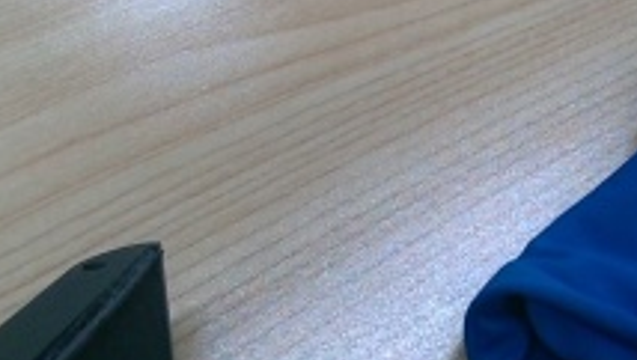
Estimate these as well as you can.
- Compared with the surface at column 263, row 307, is the surface at column 186, row 105 farther from the camera?
- Yes.
- What depth does the camera see the surface at column 570, row 272 at (cm)? Use a full sentence.
- The distance from the camera to the surface at column 570, row 272 is 9.1 centimeters.
- depth from camera for the surface at column 439, row 84
(Unit: cm) Use a full sentence.
- The distance from the camera to the surface at column 439, row 84 is 13.3 centimeters.
- Let me know the depth of the surface at column 37, row 144. (Unit: cm) Use a full sentence.
- The range from the camera to the surface at column 37, row 144 is 12.8 centimeters.
- From the camera's point of view, is the surface at column 233, row 182 more than 30 centimeters away?
- No.
